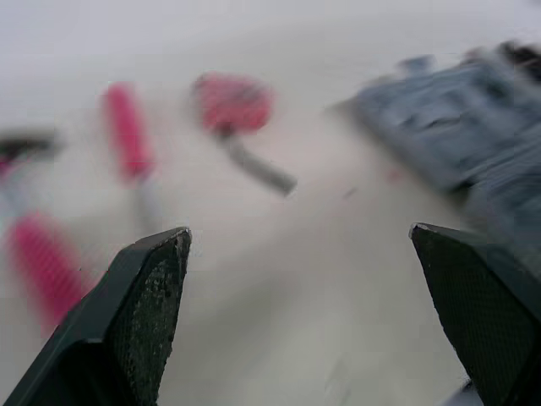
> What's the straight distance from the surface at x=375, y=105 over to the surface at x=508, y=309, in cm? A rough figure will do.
approx. 26 centimeters
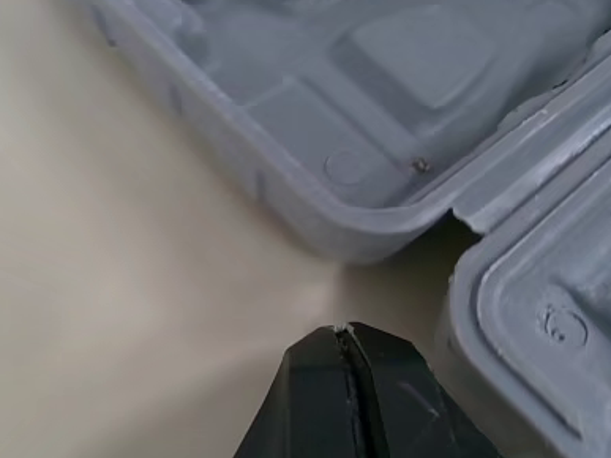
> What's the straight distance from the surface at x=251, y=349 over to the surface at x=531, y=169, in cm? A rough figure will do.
approx. 6 centimeters
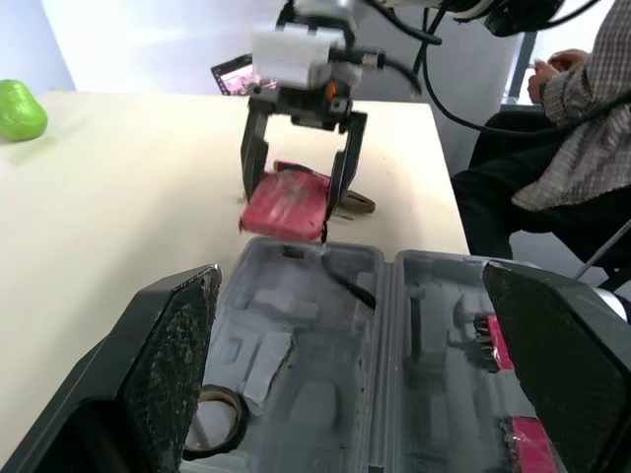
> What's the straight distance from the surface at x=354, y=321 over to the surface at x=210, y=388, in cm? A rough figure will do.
approx. 10 centimeters
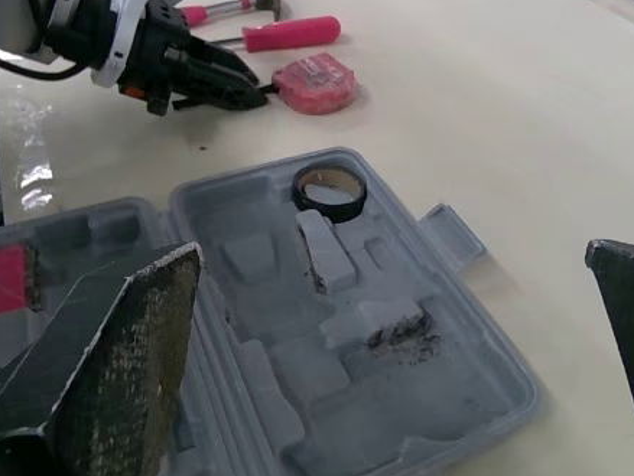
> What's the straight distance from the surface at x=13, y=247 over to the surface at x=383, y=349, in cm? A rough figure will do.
approx. 20 centimeters
